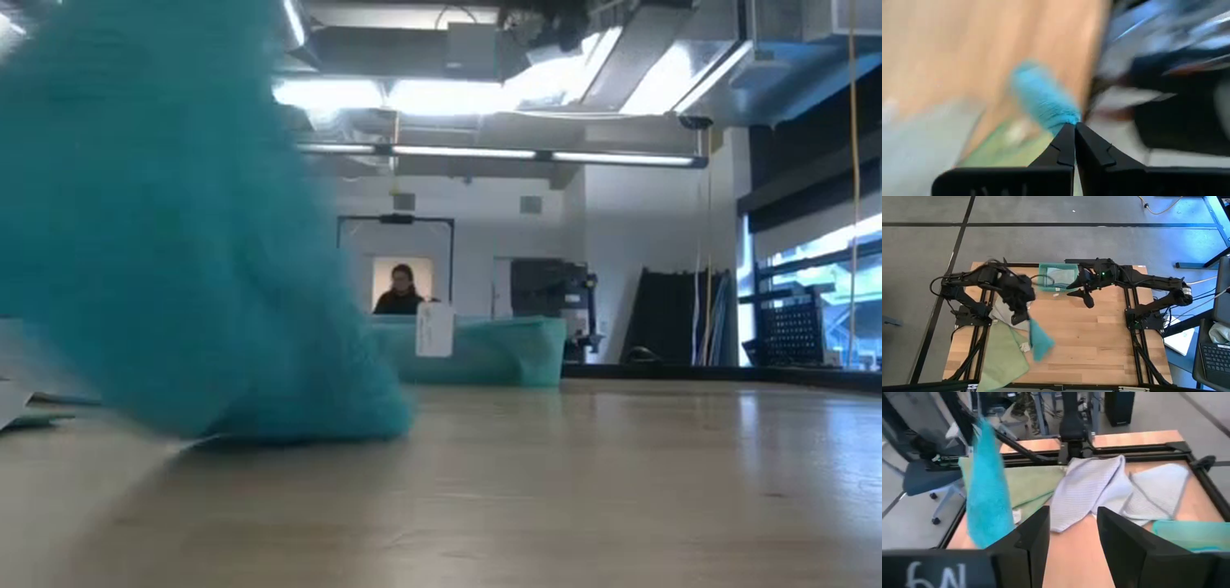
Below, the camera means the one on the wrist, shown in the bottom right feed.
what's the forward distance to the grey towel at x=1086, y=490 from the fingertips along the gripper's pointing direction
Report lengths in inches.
Something like 15.1 in.
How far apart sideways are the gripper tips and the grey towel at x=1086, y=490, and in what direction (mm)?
78 mm right.
